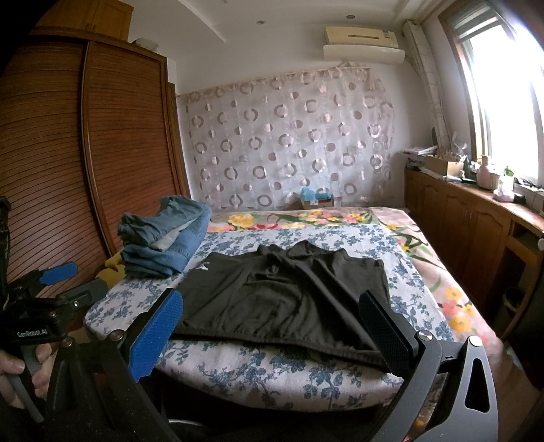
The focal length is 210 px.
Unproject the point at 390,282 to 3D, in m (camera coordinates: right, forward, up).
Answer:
(0.190, 0.291, -0.075)

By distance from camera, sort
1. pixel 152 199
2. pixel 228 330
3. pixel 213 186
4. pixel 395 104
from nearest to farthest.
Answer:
pixel 228 330 < pixel 152 199 < pixel 395 104 < pixel 213 186

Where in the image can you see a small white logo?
(204, 267)

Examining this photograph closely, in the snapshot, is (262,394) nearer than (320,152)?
Yes

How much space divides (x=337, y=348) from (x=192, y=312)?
0.211 meters

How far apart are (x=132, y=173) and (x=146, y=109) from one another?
44.4cm

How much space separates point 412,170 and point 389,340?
85.02 inches

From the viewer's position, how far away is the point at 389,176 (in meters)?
1.840

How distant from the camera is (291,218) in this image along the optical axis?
4.553ft

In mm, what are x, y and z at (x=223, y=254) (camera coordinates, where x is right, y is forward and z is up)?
(-103, 449, -43)

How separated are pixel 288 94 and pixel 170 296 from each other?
2187 millimetres

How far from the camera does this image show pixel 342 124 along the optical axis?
69.31 inches

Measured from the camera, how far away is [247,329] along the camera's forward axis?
252mm

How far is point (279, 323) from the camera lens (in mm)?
257

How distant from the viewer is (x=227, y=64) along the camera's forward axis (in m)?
1.713

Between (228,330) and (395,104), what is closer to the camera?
(228,330)

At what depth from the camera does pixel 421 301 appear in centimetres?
23.6

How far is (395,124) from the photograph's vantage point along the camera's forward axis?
5.345 feet
